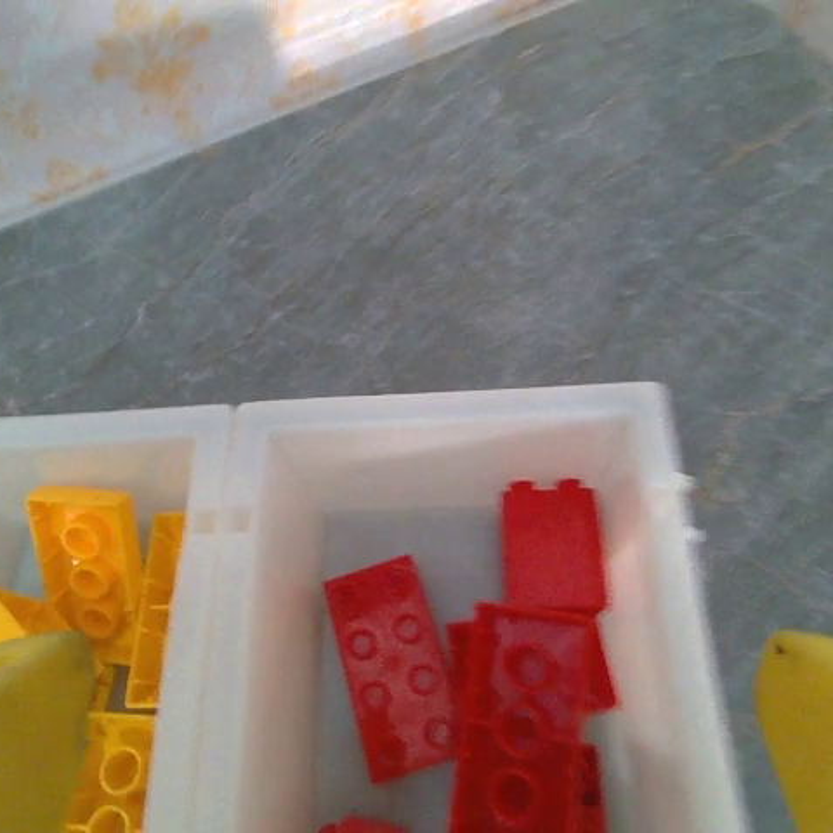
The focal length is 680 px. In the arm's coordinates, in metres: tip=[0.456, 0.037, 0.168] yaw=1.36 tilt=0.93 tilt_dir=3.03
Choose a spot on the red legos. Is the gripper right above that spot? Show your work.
Red legos: at (514, 669)
Where the gripper would land: (475, 708)
Error right in the image ≈ 0.011 m
Error up in the image ≈ 0.011 m
Image right, in the arm's axes = (cos(yaw), sin(yaw)) = (cos(1.36), sin(1.36)) = (0.209, 0.978)
Image up, in the arm's axes = (-sin(yaw), cos(yaw)) = (-0.978, 0.209)
Move = error right × image right + error up × image up = 0.011 × (0.209, 0.978) + 0.011 × (-0.978, 0.209) = (-0.008, 0.013) m
New position = tip + move = (0.456, 0.037) + (-0.008, 0.013) = (0.448, 0.050) m
Length of the move = √((-0.008)² + 0.013²) = 0.015 m
Lined up (within 0.02 m)? 0.015 < 0.02, so yes
